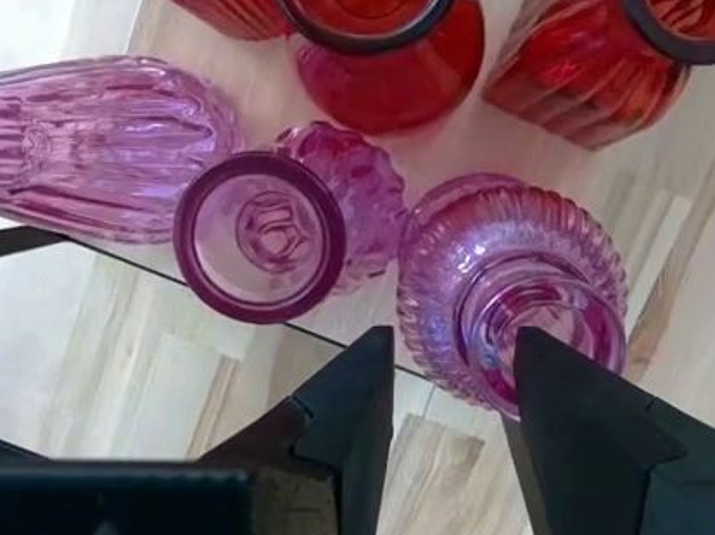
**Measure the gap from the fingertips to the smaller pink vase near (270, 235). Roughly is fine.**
2 inches

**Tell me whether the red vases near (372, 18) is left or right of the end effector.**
left

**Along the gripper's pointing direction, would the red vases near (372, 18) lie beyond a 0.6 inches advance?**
yes

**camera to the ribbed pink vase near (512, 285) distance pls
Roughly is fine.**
4 inches

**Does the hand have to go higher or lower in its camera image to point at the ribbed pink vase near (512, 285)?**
up

